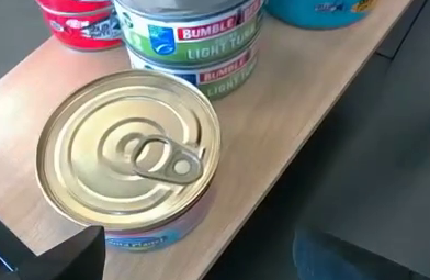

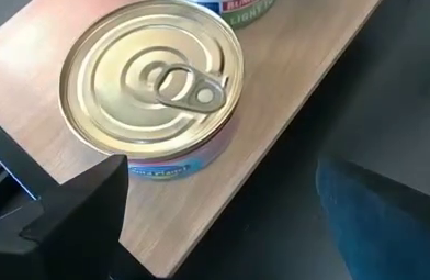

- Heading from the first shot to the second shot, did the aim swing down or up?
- Down.
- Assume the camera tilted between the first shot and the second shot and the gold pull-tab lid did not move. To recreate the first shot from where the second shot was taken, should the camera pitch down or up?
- Up.
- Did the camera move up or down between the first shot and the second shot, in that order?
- Down.
